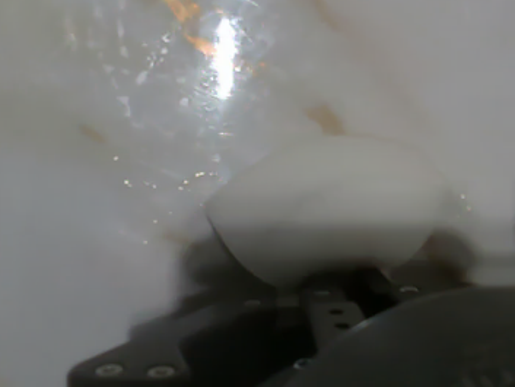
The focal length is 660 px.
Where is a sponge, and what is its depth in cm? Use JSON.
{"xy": [330, 209], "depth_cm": 19.3}
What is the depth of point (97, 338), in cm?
21.4
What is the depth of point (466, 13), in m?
0.220
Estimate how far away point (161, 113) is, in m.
0.216
